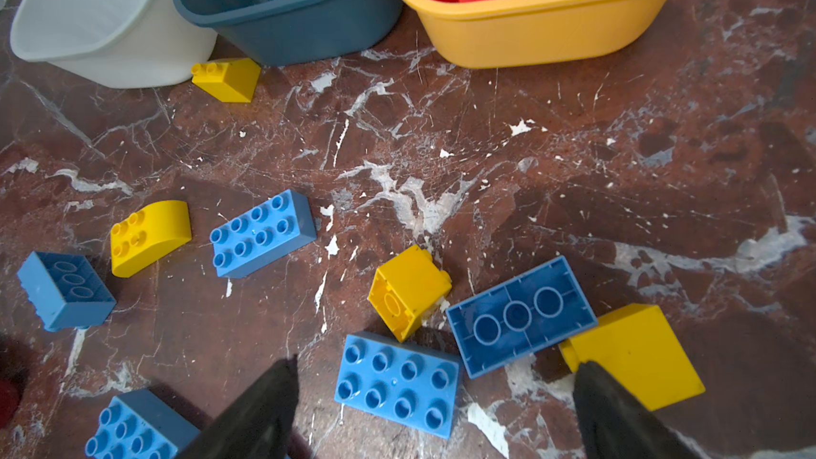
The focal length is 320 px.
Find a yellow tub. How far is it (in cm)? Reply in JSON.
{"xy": [584, 22], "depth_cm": 16.3}
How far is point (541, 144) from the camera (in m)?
0.198
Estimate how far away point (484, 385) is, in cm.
17.2
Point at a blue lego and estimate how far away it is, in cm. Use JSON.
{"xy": [71, 299], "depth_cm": 23.0}
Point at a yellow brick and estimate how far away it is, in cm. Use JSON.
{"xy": [632, 344], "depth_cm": 13.4}
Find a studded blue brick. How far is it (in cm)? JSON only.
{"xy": [266, 233], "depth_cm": 20.4}
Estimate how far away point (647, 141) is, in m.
0.183
